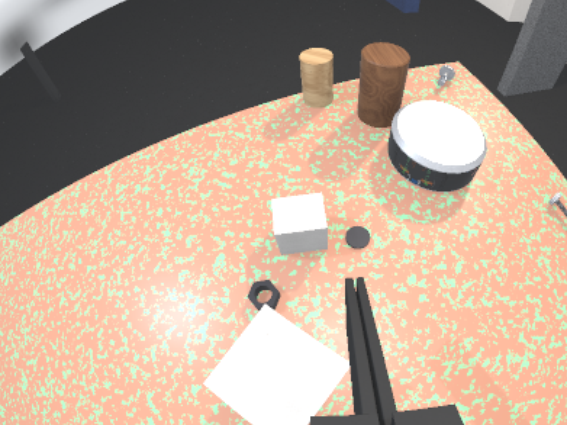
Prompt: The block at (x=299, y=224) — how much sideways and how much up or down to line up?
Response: The offset is 30 millimetres left and 16 millimetres up.

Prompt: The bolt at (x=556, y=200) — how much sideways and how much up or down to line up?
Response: The offset is 201 millimetres right and 29 millimetres up.

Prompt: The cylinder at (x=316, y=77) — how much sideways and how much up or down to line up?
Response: The offset is 21 millimetres left and 131 millimetres up.

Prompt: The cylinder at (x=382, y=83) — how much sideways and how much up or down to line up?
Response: The offset is 34 millimetres right and 120 millimetres up.

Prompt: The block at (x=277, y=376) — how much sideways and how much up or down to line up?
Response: The offset is 36 millimetres left and 41 millimetres down.

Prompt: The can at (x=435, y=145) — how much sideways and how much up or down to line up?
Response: The offset is 74 millimetres right and 69 millimetres up.

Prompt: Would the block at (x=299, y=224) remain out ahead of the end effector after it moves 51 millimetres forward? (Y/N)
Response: Y

